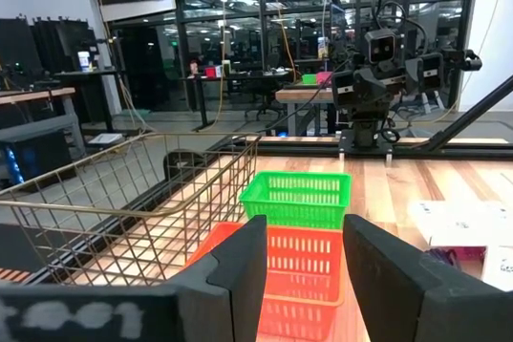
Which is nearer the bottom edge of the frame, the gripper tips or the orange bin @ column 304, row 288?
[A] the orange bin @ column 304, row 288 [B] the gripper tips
[A]
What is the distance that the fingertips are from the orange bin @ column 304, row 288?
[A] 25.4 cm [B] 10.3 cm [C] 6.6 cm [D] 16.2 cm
[A]
